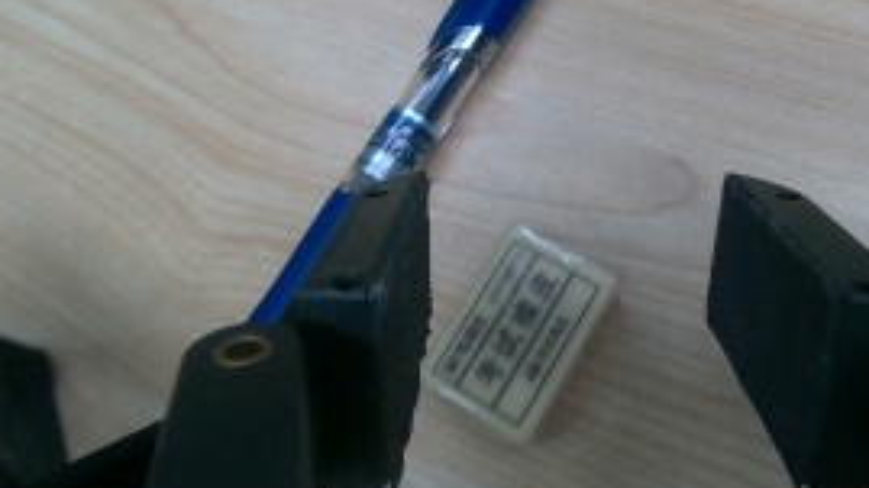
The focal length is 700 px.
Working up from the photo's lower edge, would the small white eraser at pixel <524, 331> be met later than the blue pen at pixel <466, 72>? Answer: no
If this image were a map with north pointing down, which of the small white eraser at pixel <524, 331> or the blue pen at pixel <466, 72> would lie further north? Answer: the small white eraser
